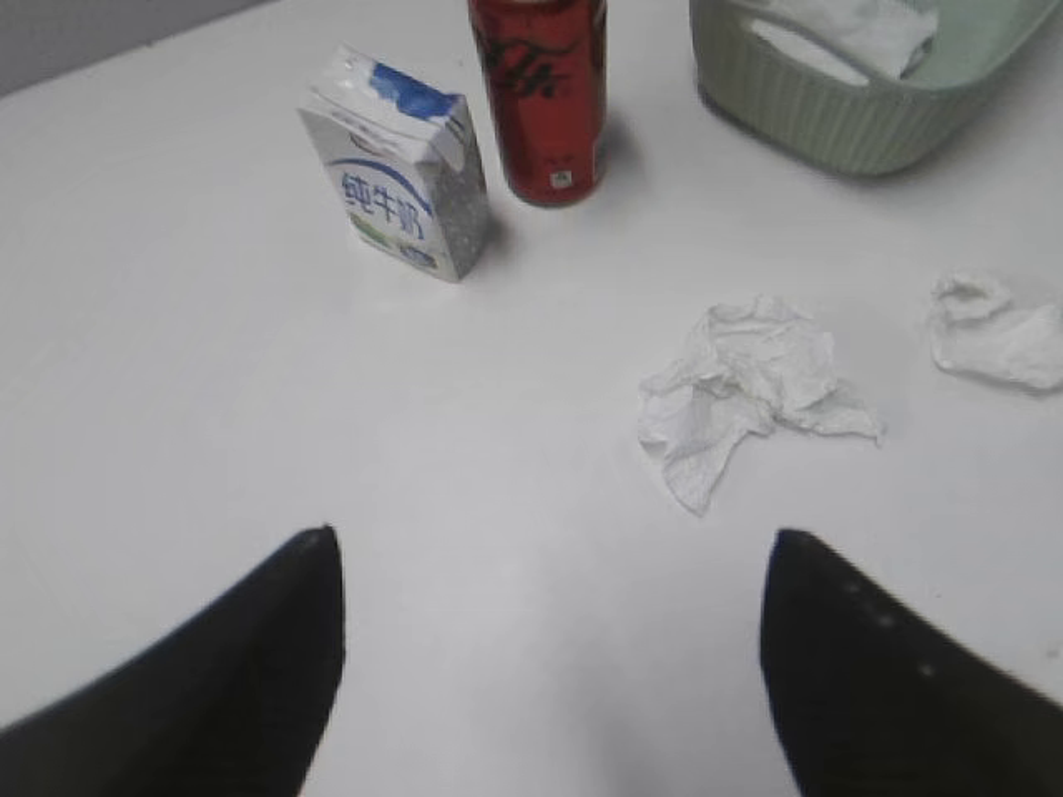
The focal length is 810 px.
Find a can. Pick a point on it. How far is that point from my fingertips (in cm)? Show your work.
Where the fingertips would meet: pixel (551, 595), depth ≈ 12.0 cm
Can: pixel (540, 48), depth ≈ 32.4 cm
Forward = object depth - fingertip depth = 32.4 - 12.0 = 20.4 cm
Right of the fingertips ≈ -0.1 cm
Down from the fingertips ≈ -16.2 cm
Straight-line distance = sqrt(forward^2 + right^2 + down^2) = sqrt(20.4^2 + (-0.1)^2 + (-16.2)^2) = 26.1 cm
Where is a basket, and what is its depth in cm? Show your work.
Location: (872, 128)
Edges: (701, 88), (995, 88)
Apparent span = 995 - 701 = 294 px
Physical span ≈ 13.8 cm
Distance = focal length * physical span / apparent span = 810 * 13.8 / 294 = 38.0 cm
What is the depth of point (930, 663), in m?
0.082
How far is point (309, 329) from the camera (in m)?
0.414
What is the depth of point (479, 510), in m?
0.371
